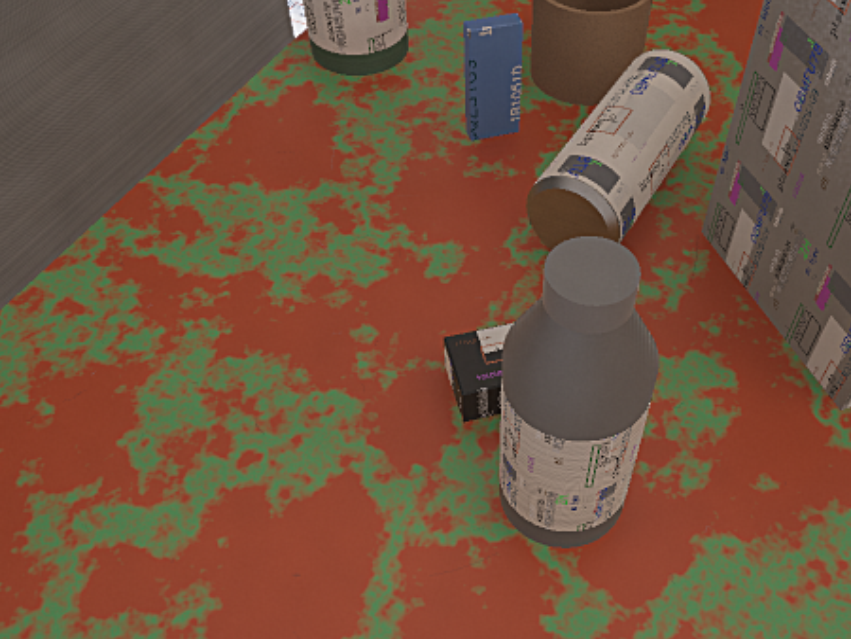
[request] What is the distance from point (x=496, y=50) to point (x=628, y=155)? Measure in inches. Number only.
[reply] 4.1
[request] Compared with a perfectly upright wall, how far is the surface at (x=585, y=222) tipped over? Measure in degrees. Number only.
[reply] 0
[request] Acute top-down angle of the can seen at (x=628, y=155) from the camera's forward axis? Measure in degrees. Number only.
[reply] 36
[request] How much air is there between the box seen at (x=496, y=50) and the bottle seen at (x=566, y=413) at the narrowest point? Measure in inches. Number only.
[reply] 8.5
